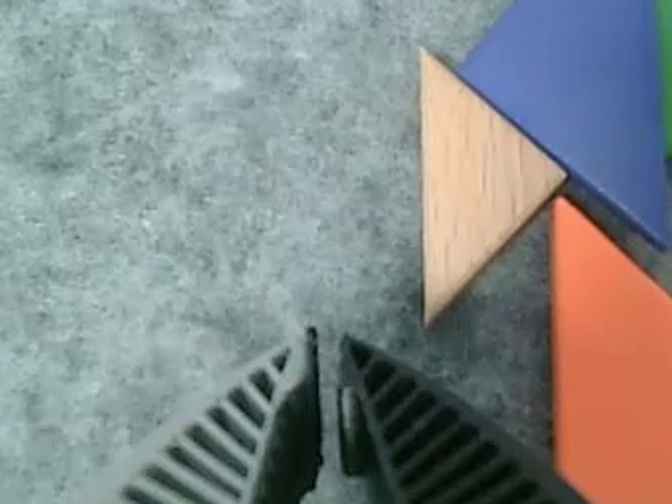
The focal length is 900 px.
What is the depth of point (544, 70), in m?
0.137
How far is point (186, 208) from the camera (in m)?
0.143
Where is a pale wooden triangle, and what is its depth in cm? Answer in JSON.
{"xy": [487, 176], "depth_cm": 13.5}
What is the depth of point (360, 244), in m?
0.144
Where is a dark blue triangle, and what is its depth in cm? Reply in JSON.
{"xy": [566, 66], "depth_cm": 13.6}
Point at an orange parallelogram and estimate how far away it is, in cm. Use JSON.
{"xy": [633, 358], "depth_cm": 12.9}
